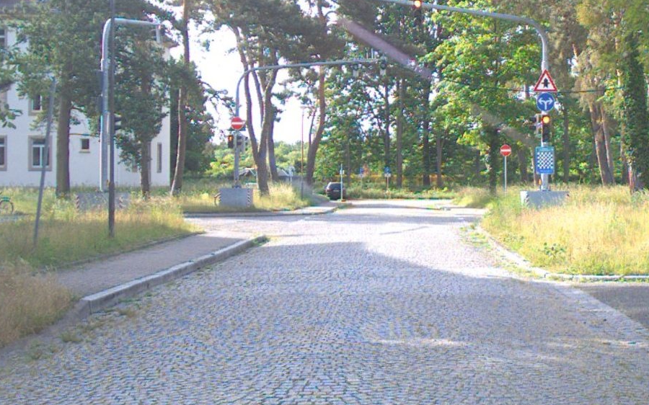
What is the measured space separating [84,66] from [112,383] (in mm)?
43020

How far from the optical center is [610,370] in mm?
9569

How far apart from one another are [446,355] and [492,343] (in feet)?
3.23

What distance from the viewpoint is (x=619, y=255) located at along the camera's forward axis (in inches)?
767

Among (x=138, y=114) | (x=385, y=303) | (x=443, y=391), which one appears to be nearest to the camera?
(x=443, y=391)

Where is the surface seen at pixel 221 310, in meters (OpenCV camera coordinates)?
(-1.20, 1.22, 13.97)

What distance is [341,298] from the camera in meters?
14.9

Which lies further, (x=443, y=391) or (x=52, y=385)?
(x=52, y=385)

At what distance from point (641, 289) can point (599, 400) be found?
336 inches

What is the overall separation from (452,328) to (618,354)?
1.89 metres

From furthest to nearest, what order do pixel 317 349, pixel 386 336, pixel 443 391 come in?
pixel 386 336 → pixel 317 349 → pixel 443 391

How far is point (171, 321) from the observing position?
13009 mm

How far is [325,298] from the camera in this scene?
49.1 feet

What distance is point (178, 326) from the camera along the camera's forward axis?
12.6 metres

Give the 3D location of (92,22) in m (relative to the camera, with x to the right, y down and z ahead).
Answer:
(-9.87, -7.35, 50.93)

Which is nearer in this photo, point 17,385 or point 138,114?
point 17,385

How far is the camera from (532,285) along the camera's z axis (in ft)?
58.0

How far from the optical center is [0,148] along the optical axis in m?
79.9

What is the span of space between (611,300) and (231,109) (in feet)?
136

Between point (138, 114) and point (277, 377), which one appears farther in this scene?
point (138, 114)

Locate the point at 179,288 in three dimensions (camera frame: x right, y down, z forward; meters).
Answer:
(-2.10, 1.19, 17.30)

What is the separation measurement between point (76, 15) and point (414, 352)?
4442cm

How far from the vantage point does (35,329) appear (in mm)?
12345
